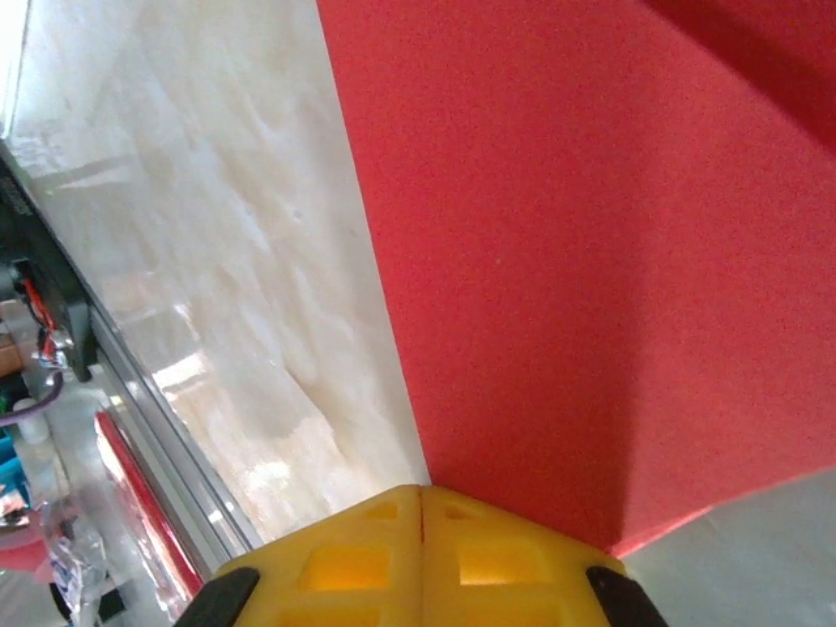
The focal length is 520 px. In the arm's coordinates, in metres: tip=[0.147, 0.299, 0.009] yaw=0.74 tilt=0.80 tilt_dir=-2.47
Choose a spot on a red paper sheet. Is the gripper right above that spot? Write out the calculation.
Red paper sheet: pixel (602, 205)
Spot straight below the gripper: (429, 507)
Gap right in the picture ≈ 0.026 m
Gap up in the picture ≈ 0.059 m
Picture right, in the arm's axes = (cos(yaw), sin(yaw)) = (cos(0.74), sin(0.74)) = (0.738, 0.674)
Picture up, in the arm's axes = (-sin(yaw), cos(yaw)) = (-0.674, 0.738)
Move = gap right * picture right + gap up * picture up = 0.026 * (0.738, 0.674) + 0.059 * (-0.674, 0.738) = (-0.021, 0.061) m
Goal = tip + move = (0.147, 0.299) + (-0.021, 0.061) = (0.126, 0.360) m
Distance to move = sqrt((-0.021)^2 + 0.061^2) = 0.065 m
Lined up (within 0.02 m)? 0.065 >= 0.02, so no
